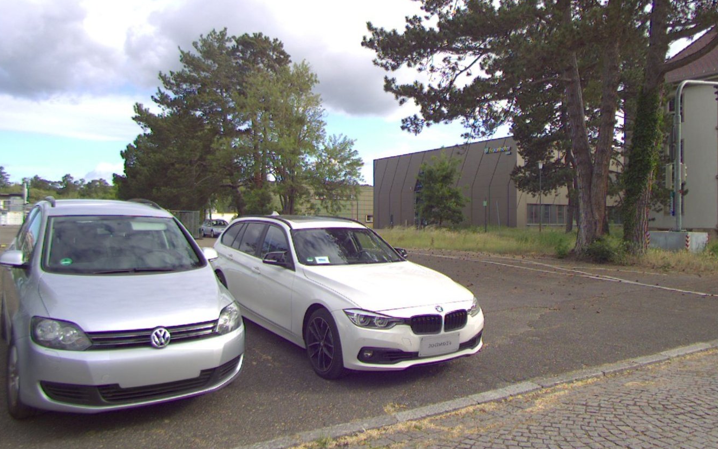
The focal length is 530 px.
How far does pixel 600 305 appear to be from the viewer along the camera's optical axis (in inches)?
348

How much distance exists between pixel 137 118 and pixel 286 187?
14.9 m

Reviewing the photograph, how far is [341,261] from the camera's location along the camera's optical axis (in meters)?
5.72

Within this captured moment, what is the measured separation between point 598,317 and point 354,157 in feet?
122

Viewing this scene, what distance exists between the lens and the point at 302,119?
43.5m

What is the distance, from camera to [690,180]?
41.3 meters

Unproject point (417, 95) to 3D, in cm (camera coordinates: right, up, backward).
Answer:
(169, 360, -1538)

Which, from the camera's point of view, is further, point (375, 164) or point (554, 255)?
point (375, 164)

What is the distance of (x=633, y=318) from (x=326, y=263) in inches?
199

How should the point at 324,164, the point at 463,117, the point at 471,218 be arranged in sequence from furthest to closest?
the point at 471,218 > the point at 324,164 > the point at 463,117

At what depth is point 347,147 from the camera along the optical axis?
142 ft

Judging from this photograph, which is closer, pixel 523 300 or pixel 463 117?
pixel 523 300

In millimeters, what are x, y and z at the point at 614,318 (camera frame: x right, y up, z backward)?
(3663, -1299, -7732)

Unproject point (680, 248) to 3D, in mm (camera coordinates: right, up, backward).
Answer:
(10300, -726, -17240)

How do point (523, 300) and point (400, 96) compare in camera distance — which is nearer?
point (523, 300)

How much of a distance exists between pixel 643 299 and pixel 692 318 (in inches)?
56.6

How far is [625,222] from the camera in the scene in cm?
1741

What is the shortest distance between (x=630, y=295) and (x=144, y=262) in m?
8.69

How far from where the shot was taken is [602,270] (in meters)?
13.3

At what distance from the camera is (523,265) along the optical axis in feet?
46.7

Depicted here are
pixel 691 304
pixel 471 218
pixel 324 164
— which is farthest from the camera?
pixel 471 218

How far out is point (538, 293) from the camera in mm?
9763

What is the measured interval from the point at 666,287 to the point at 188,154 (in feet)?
129
